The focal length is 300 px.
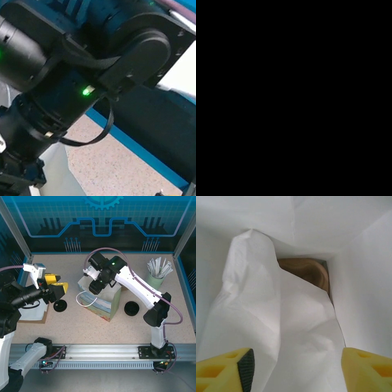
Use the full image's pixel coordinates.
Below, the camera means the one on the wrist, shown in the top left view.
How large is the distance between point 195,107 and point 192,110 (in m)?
0.011

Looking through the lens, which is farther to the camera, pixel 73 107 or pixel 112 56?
pixel 73 107

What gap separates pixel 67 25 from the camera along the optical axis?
0.814ft

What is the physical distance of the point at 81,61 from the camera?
22.9 cm

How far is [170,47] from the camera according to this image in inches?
9.60

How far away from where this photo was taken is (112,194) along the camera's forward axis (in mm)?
739

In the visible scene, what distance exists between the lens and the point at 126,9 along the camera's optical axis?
228mm

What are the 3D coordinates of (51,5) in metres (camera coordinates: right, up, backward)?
(-0.151, 0.303, -0.974)

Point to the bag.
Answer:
[72,192]

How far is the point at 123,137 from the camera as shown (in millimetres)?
958

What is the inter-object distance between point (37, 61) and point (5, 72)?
0.085 feet

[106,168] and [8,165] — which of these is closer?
[8,165]

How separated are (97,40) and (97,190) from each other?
0.552 m

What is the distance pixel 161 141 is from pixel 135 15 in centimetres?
75.1

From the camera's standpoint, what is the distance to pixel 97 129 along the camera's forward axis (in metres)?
0.919

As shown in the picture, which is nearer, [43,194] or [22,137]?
[22,137]

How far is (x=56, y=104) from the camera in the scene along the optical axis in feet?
0.845

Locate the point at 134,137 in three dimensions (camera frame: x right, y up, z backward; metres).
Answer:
(0.111, -0.122, -0.968)
